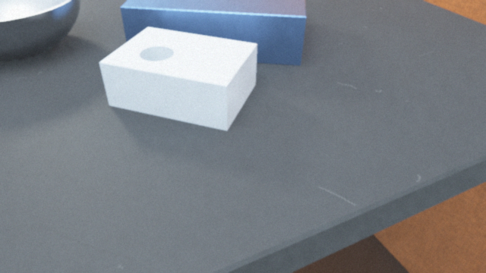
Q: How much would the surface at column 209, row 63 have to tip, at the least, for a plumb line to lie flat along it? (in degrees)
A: 90 degrees
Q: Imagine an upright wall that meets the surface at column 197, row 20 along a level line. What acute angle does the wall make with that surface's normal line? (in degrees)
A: 90 degrees
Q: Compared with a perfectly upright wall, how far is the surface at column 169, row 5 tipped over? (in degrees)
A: 89 degrees
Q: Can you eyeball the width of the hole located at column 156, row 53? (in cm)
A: 2.4 cm
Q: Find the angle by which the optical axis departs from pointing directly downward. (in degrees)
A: 52 degrees
